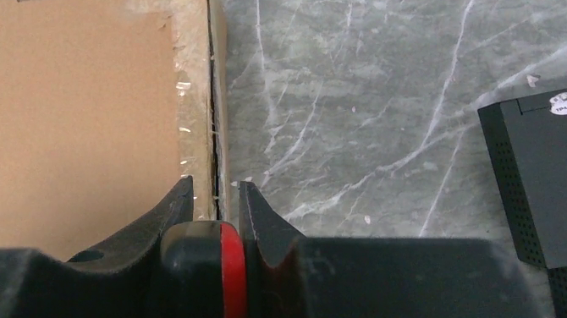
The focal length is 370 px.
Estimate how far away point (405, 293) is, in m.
0.03
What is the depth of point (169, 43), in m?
0.21
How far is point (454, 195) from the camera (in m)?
0.24
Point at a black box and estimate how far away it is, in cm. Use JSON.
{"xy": [534, 125], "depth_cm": 21.3}
